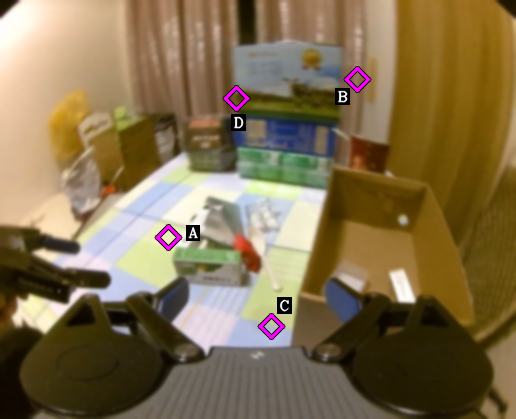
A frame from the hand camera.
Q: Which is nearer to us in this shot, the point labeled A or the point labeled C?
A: Comparing the point labeled A with the point labeled C, the nearer to the camera is the point labeled C.
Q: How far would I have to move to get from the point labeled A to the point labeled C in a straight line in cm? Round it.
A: In the real scene, the point labeled A and the point labeled C are separated by 30 cm, point to point.
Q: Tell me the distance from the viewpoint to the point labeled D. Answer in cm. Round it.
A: From the look of it, the point labeled D is 57 cm from the camera.
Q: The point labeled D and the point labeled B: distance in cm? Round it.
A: The straight-line distance between the point labeled D and the point labeled B is 103 cm.
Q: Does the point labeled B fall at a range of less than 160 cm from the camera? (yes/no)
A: Yes.
